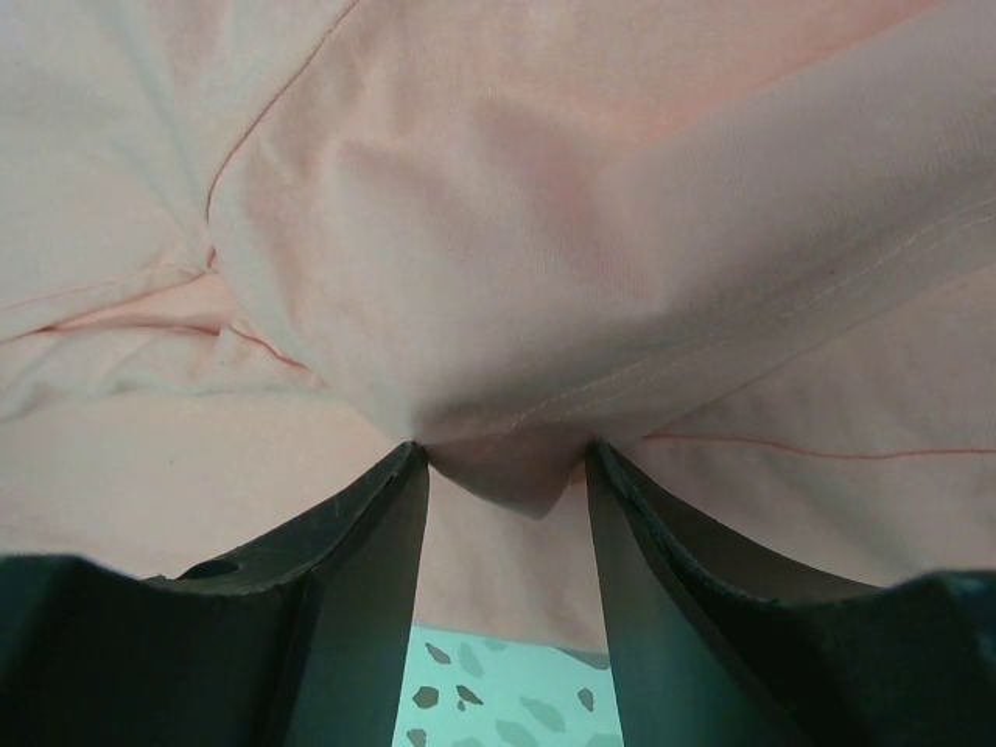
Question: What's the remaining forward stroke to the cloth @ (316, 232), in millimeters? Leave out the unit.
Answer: 42

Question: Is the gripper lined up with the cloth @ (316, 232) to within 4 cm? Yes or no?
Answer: no

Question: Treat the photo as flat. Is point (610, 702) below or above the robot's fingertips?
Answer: below

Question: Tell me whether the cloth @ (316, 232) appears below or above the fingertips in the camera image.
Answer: above

